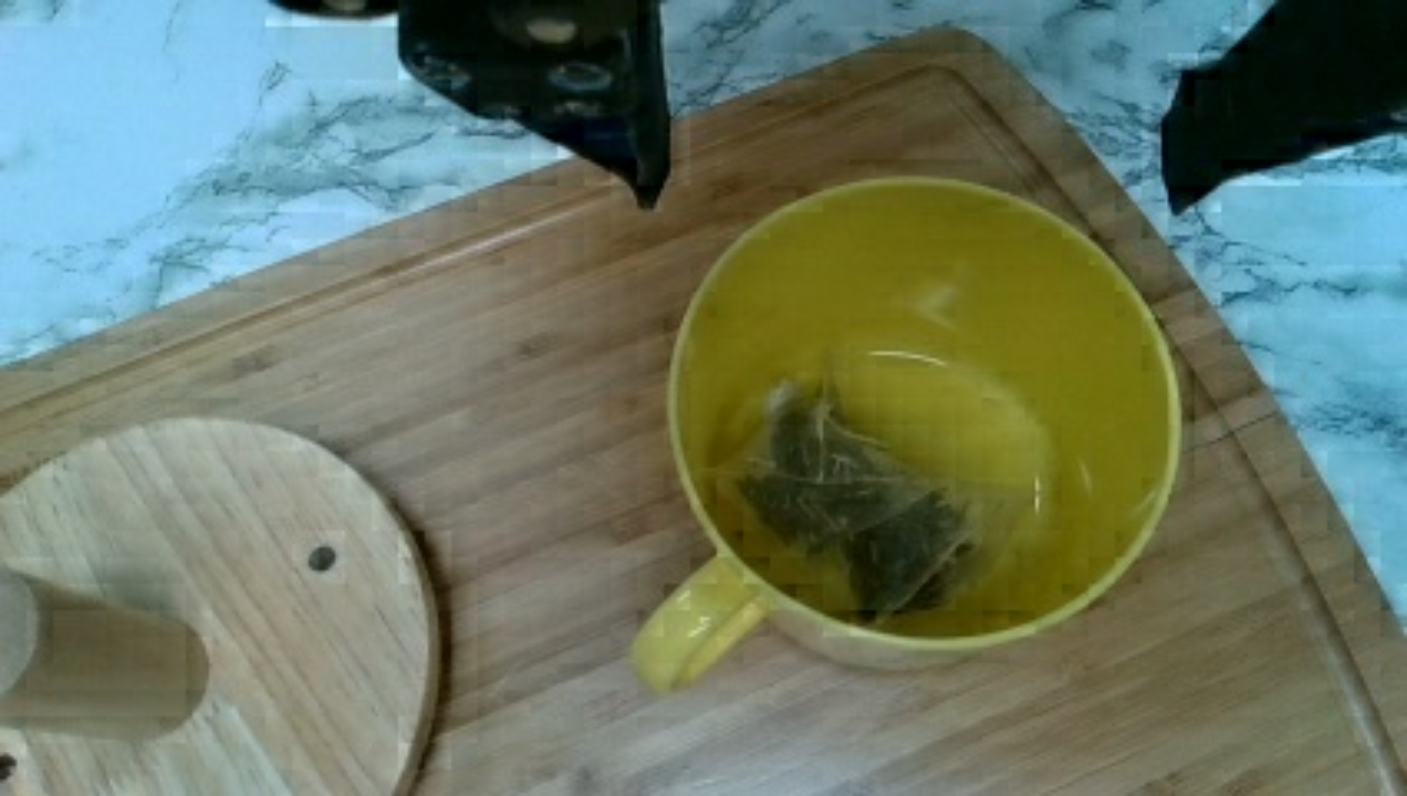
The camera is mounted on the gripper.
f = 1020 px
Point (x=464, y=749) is 1.8 cm above the countertop.
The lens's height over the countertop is 30.2 cm.
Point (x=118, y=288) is 0.0 cm above the countertop.
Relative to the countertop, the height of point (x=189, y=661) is 5.1 cm.
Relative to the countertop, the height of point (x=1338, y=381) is 0.0 cm.
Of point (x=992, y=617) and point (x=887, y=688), point (x=887, y=688) is lower.
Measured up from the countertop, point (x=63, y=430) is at 1.9 cm.
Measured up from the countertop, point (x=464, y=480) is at 1.9 cm.
